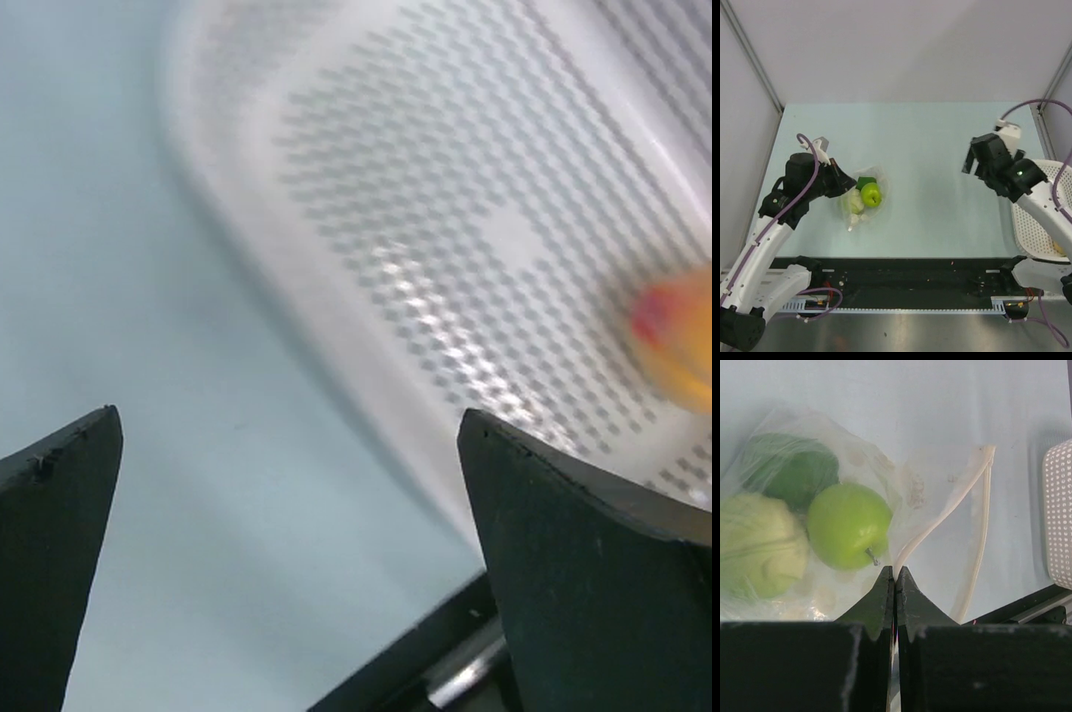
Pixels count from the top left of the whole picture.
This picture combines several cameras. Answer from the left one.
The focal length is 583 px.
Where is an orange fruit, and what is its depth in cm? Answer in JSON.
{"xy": [703, 334], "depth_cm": 28.1}
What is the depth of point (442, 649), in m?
0.359
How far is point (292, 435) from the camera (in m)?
0.347
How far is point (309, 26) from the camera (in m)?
0.321
